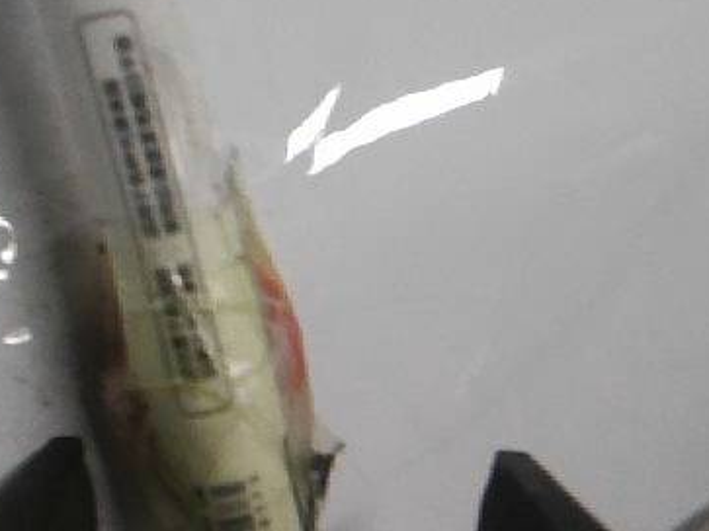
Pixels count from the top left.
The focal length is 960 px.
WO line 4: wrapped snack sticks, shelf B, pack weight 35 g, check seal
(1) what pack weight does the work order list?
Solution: The work order lists a pack weight of 35 g.
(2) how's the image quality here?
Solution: blurry, with some glare
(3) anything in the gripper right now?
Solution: no, it looks empty
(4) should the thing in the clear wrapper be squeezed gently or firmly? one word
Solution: Gently
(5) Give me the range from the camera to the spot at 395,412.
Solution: approx. 14.4 cm
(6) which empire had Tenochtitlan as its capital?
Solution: the Aztec Empire
